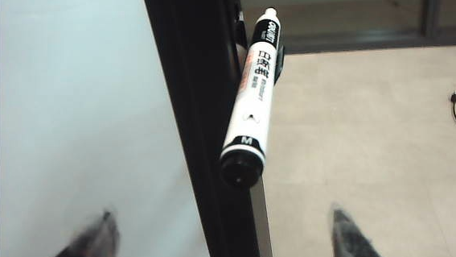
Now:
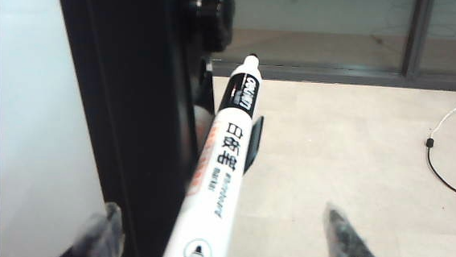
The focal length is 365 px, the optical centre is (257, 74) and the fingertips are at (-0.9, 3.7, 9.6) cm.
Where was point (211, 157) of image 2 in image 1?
[250, 70]
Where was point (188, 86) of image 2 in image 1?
[230, 23]
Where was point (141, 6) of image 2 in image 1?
out of view
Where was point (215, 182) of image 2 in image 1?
[256, 83]
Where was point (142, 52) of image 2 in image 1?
out of view
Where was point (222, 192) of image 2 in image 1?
[261, 89]
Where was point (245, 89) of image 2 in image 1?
[268, 29]
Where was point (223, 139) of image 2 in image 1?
[257, 60]
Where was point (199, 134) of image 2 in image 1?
[240, 60]
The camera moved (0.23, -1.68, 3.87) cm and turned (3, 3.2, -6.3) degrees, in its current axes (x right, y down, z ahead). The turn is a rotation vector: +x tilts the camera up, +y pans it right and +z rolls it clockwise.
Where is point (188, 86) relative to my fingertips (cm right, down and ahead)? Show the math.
In image 1: (230, 23)
Lens distortion: small
Corrected for the turn = (230, 23) rotated by (-3, -3.2, 6.3) degrees = (214, 38)
Shift in y = 38 - 86 = -48 px
Pixels from centre = 38 - 74 = -36 px
Depth = (focal length * move down - pixels from centre * move ahead) / shift = (365 * (-1.68) - (-36) * 3.87) / (-48) = (-613.2 - (-139.32)) / (-48) = -473.88 / (-48) = 9.9 cm
Right of the camera = (x - centre x) * depth / focal length = (188 - 257) * 9.9 / 365 = -1.9 cm
Down from the camera = (y - centre y) * depth / focal length = (86 - 74) * 9.9 / 365 = 0.3 cm
Offset = (right, down, depth) - fingertips = (-1.9, 0.3, 9.9) - (-0.9, 3.7, 9.6) = (-1.0, -3.4, 0.3) cm
Between the fingers? no
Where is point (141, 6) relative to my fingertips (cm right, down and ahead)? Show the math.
In image 1: out of view, so can't triangulate
Depth by eye: about 8.5 cm
Right of the camera = (x - centre x) * depth / focal length = (141 - 257) * 8.5 / 365 = -2.7 cm
Down from the camera = (y - centre y) * depth / focal length = (6 - 74) * 8.5 / 365 = -1.6 cm
Offset = (right, down, depth) - fingertips = (-2.7, -1.6, 8.5) - (-0.9, 3.7, 9.6) = (-1.8, -5.3, -1.1) cm
Between the fingers? no
